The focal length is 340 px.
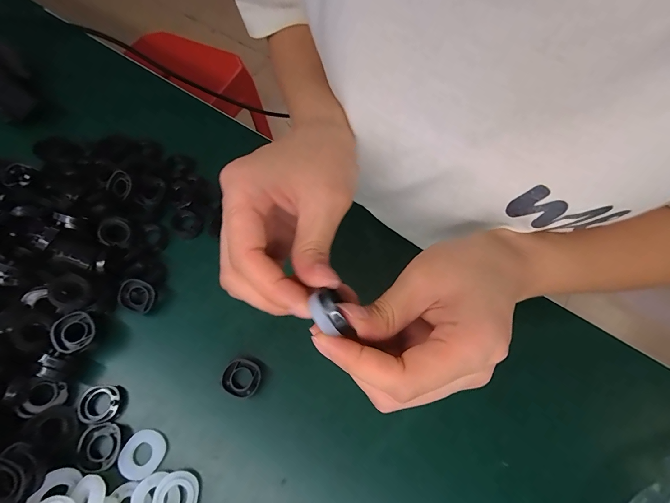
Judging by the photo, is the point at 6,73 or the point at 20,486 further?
the point at 6,73

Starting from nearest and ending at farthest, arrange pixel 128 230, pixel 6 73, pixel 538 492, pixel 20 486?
pixel 20 486
pixel 538 492
pixel 128 230
pixel 6 73

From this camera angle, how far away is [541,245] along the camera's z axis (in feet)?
0.633

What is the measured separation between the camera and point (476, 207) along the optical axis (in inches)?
7.56

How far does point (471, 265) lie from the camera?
15.9 centimetres

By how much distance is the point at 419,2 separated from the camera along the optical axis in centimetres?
15.8

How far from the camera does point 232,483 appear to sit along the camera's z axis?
0.213 m

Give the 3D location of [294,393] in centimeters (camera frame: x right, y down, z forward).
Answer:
(-2.9, 10.1, 24.0)

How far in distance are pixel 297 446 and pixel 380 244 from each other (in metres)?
0.147

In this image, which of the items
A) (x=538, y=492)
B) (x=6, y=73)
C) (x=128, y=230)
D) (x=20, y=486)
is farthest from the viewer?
(x=6, y=73)

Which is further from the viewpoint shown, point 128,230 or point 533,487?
point 128,230

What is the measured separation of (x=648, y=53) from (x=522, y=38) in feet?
0.149

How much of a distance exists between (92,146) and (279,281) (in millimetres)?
286

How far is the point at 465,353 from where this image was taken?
0.438 ft

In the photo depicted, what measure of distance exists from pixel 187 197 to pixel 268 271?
0.591ft

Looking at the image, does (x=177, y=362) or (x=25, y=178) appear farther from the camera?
(x=25, y=178)

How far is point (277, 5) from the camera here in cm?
27.5

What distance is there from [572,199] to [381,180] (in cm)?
10.4

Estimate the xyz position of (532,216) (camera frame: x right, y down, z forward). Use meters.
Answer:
(0.104, -0.018, 0.176)

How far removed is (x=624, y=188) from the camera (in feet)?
0.513

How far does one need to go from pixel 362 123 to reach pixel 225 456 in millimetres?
229

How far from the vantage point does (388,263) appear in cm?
23.0

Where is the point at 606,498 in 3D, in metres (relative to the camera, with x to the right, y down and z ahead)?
(0.168, 0.153, 0.207)
